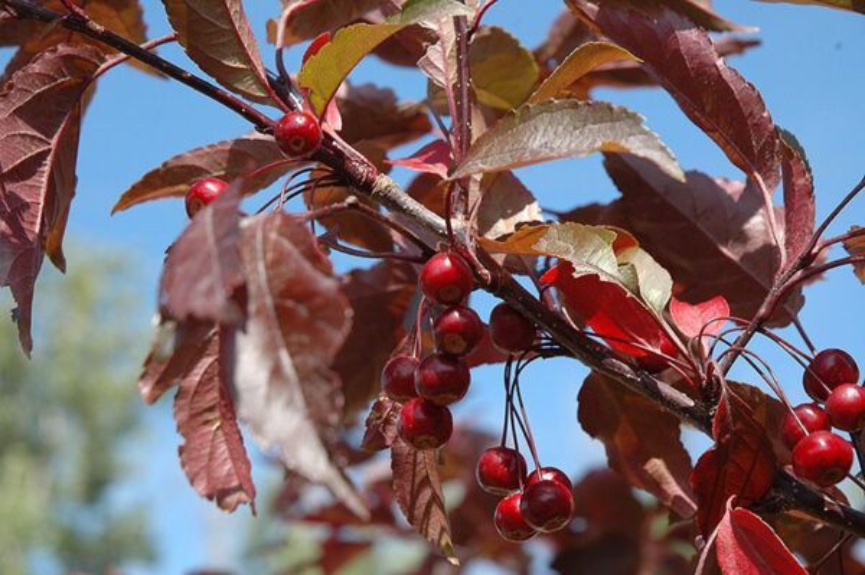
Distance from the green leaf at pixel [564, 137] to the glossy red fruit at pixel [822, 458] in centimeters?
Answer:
Approximately 10.6 centimetres
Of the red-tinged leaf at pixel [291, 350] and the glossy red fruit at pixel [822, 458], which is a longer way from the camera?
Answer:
The glossy red fruit
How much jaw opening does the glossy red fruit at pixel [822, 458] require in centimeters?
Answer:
Approximately 1.3 centimetres
